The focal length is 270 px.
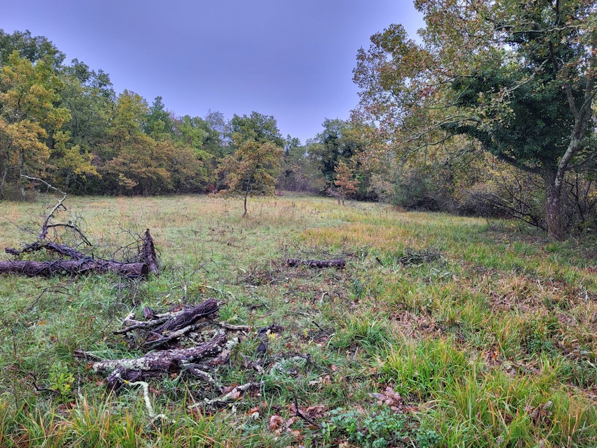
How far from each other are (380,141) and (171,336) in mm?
8407

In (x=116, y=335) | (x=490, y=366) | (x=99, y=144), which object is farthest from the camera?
(x=99, y=144)

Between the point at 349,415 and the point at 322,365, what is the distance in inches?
29.3

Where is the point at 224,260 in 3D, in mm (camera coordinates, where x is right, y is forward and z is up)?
(-1739, 6276, -842)

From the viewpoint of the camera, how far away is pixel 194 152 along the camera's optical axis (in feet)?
101

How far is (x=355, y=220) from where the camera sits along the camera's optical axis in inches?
533

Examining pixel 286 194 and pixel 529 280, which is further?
pixel 286 194

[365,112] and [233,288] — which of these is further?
[365,112]

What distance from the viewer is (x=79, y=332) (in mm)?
2908

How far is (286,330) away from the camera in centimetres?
336

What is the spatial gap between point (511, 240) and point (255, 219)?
9649mm

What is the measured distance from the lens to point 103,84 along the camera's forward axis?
31979 millimetres

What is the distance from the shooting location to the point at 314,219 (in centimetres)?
1355

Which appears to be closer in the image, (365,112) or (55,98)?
(365,112)

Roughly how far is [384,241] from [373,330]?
4.93 metres

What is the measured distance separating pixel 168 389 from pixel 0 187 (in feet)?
68.9

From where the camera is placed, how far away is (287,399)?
227 centimetres

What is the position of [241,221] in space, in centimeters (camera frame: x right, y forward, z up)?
(-253, 1199, 11)

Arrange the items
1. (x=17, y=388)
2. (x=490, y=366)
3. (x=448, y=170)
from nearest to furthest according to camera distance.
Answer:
(x=17, y=388) → (x=490, y=366) → (x=448, y=170)

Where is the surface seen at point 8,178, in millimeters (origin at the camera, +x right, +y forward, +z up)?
(-18211, 16899, 2885)

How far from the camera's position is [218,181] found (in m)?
34.4

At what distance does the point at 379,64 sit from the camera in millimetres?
9234

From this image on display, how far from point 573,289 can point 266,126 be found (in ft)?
129
